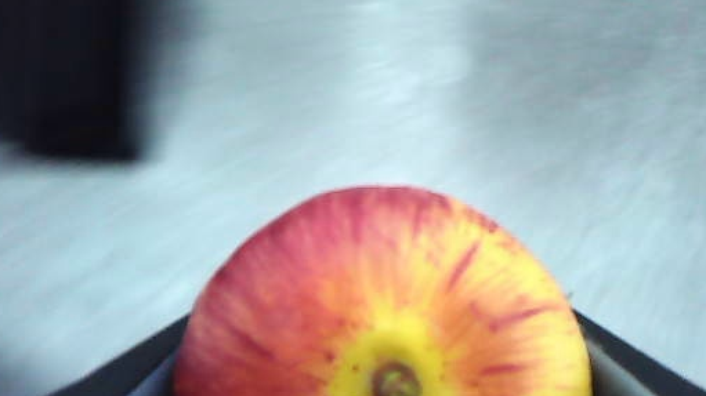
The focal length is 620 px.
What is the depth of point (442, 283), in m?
0.093
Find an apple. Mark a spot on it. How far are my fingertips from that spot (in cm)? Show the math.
Where the fingertips would meet: at (389, 322), depth ≈ 13.4 cm
Apple: at (383, 341), depth ≈ 9.0 cm
Forward = object depth - fingertip depth = 9.0 - 13.4 = -4.4 cm
Right of the fingertips ≈ -0.1 cm
Down from the fingertips ≈ -0.6 cm
Distance = √(forward² + right² + down²) = √((-4.4)² + (-0.1)² + (-0.6)²) = 4.4 cm
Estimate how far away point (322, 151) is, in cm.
26.1
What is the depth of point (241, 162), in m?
0.266
